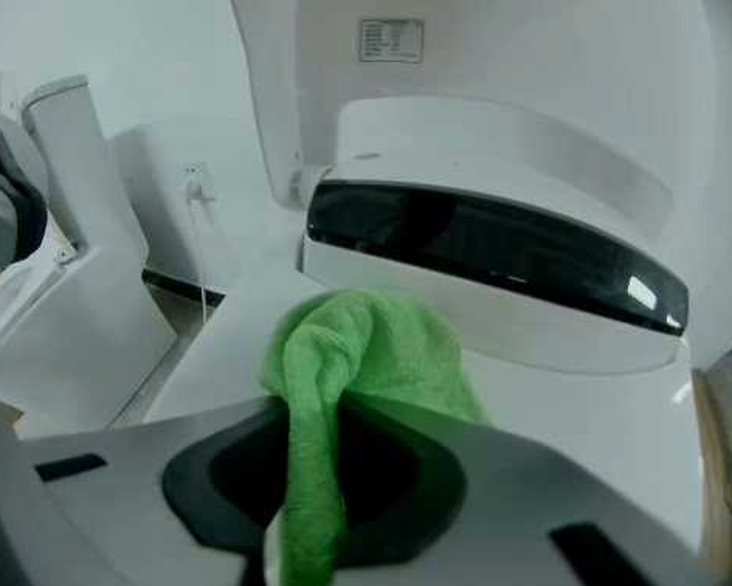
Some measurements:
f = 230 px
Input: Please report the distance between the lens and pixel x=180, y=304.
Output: ~0.67 m
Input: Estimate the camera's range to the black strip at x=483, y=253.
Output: ~0.11 m
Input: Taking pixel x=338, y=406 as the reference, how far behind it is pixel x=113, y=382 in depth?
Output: ~0.27 m
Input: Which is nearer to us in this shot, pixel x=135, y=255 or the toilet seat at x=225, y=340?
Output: the toilet seat at x=225, y=340
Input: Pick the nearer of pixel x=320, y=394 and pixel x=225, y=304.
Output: pixel x=320, y=394
